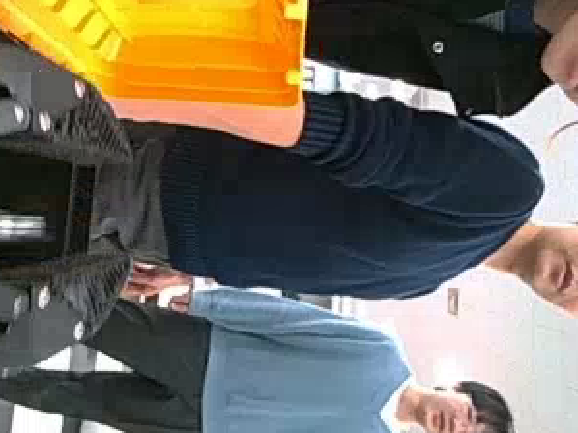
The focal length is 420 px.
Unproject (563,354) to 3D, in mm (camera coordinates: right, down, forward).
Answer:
(1603, 811, 2549)

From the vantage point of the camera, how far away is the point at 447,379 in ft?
13.63

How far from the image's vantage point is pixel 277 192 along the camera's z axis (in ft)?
2.03

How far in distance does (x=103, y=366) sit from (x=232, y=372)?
1.62 metres

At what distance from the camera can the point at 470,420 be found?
1.18 m

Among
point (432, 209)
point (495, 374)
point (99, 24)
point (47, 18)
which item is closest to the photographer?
point (47, 18)

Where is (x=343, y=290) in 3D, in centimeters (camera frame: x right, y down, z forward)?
(8.6, 12.1, 68.9)

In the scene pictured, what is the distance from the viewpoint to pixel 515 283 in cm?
312.3

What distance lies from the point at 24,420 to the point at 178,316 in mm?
1005

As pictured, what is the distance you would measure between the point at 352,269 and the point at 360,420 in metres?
0.79

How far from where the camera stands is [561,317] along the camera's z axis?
8.490ft

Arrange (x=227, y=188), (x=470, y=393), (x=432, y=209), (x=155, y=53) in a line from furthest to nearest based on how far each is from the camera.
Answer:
(x=470, y=393) > (x=227, y=188) > (x=432, y=209) > (x=155, y=53)

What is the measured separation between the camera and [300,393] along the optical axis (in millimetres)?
1243

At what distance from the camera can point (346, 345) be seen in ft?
4.26

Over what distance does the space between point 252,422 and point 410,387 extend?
48.2 cm

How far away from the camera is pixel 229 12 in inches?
12.26

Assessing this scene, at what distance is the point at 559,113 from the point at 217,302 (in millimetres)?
2660

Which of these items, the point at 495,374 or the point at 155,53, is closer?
the point at 155,53

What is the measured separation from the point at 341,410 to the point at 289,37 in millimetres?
1188

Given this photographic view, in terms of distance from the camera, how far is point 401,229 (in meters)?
0.59

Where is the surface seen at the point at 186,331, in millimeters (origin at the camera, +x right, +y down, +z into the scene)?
(-320, 357, 1290)

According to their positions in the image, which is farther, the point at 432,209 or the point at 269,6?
the point at 432,209
